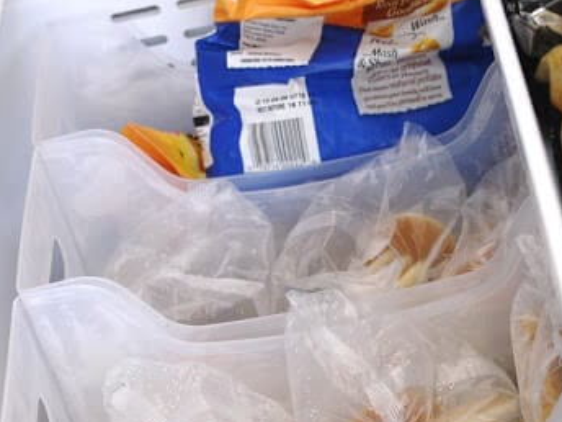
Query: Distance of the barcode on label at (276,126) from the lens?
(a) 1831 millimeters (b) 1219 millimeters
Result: b
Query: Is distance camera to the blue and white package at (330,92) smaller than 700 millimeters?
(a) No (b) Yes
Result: a
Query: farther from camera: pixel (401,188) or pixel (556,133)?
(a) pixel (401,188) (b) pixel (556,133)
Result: a
